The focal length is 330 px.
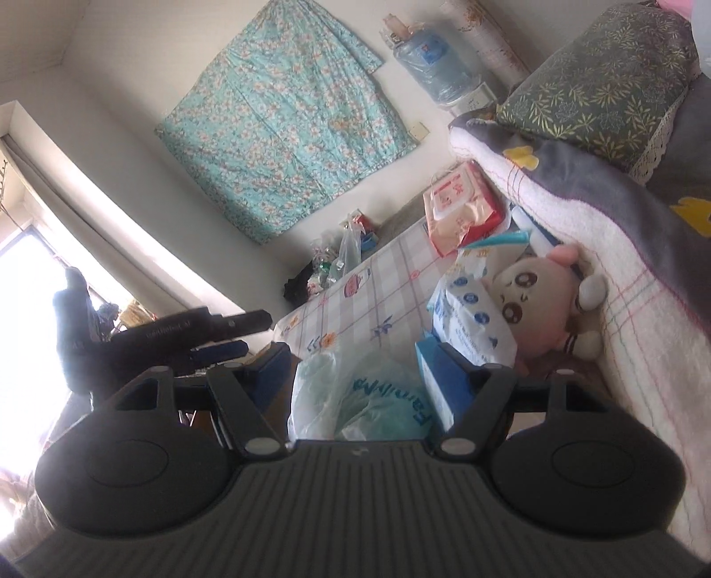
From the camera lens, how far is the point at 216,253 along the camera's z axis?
1.93 meters

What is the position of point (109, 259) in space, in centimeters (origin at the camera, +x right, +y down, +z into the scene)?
(-150.5, -8.3, 156.7)

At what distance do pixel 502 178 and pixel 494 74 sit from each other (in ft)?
4.96

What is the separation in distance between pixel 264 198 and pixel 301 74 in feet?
2.66

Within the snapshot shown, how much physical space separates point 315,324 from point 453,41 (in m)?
1.58

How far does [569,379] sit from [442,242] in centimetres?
42.9

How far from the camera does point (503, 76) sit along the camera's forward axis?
1427 mm

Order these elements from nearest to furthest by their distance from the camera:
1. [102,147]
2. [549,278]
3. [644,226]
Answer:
[644,226], [549,278], [102,147]

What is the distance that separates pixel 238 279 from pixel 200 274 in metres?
0.27

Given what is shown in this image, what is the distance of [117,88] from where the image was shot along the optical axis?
1.60 meters

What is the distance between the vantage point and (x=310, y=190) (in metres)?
2.03

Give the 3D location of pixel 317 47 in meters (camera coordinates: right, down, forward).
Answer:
(-0.247, -1.265, 1.540)

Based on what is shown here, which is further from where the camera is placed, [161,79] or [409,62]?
[161,79]

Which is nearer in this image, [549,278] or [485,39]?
[549,278]

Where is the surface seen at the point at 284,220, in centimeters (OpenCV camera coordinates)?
(-49.9, -34.6, 211.6)

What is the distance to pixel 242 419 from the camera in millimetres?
64

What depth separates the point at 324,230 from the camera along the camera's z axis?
7.175 feet

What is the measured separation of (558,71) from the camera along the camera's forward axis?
1.229 ft

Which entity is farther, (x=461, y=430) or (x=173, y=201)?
(x=173, y=201)

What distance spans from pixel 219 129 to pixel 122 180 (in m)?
0.69

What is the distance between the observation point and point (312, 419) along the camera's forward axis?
0.31 metres

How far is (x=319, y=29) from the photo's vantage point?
1.48 m

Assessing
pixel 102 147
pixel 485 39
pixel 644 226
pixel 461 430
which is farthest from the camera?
pixel 102 147
